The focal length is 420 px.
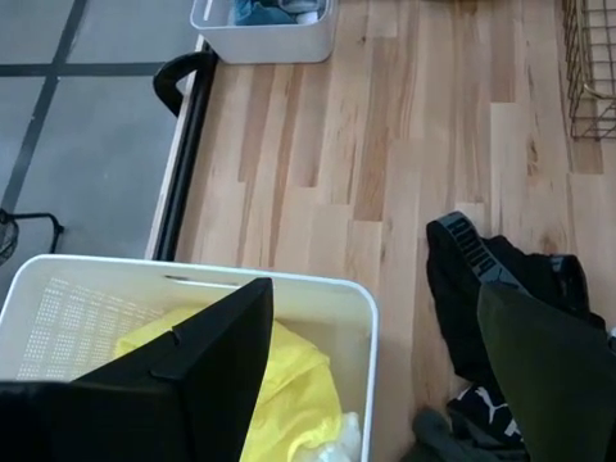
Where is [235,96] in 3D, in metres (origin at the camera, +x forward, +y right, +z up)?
(0.641, -0.108, 0.203)

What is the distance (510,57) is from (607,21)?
0.141 meters

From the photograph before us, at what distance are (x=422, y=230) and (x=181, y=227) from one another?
1.074ft

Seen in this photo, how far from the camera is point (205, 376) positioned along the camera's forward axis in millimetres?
67

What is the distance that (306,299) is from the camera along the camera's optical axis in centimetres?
35.9

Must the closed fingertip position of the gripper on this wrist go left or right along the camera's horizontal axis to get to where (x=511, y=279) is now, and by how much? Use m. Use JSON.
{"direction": "right", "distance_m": 0.197}

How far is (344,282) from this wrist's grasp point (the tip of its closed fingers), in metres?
0.177

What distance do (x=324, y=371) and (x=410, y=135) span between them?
328 mm

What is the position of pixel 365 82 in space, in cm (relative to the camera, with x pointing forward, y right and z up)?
(59.7, 8.4, 21.4)

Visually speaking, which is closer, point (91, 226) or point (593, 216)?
point (593, 216)

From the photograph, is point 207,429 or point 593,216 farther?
point 593,216

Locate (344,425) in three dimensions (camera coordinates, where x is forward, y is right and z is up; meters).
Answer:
(0.382, 0.035, -0.181)

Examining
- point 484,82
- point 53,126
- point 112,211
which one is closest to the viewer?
point 484,82

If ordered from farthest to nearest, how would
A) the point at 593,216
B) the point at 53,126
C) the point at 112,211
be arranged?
the point at 53,126 → the point at 112,211 → the point at 593,216

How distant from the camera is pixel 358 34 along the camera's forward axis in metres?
0.628

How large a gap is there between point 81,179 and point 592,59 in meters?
1.803

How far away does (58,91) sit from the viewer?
1.971 meters

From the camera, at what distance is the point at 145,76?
1881 mm

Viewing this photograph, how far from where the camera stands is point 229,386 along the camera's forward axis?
0.077m

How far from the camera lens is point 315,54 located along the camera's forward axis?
606 mm

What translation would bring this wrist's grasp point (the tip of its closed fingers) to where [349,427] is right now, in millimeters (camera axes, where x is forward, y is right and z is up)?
(273, 20, -163)

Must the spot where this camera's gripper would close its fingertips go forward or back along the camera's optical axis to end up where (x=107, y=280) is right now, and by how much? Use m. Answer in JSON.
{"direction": "forward", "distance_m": 0.269}

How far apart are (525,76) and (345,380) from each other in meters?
0.463

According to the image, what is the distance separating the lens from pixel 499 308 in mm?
90

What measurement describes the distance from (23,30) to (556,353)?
2.733 m

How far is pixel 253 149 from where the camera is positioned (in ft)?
1.983

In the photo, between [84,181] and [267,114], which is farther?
[84,181]
